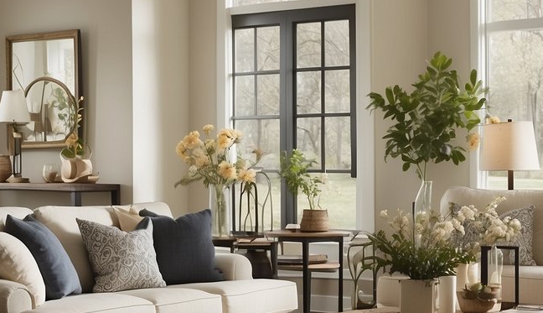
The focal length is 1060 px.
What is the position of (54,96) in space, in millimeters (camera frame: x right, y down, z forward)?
(-1674, -459, 8252)

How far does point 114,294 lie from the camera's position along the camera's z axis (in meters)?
4.83

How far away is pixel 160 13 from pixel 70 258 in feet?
11.2

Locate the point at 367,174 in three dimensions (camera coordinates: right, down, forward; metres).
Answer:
(0.68, 0.13, 7.54)

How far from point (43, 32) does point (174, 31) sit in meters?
1.04

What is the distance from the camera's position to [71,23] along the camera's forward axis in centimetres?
820

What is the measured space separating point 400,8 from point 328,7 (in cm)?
56

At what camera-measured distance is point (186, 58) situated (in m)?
8.43

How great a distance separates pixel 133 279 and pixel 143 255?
143mm

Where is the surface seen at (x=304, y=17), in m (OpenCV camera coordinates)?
(0.25, -1.04, 7.94)

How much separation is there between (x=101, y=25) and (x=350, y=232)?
8.35ft

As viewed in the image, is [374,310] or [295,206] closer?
[374,310]

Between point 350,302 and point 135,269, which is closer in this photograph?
point 135,269

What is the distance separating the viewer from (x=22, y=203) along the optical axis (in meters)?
8.34

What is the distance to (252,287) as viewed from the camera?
17.9 ft

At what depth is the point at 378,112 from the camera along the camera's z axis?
7513 mm

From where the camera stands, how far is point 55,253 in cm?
482

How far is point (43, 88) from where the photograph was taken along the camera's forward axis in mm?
8327

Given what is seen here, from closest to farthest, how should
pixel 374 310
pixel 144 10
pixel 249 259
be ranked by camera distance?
pixel 374 310 < pixel 249 259 < pixel 144 10

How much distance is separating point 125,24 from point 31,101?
108cm

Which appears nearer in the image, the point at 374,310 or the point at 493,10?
the point at 374,310

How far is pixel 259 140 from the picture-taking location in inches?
323

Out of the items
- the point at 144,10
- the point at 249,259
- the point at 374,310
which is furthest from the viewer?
the point at 144,10
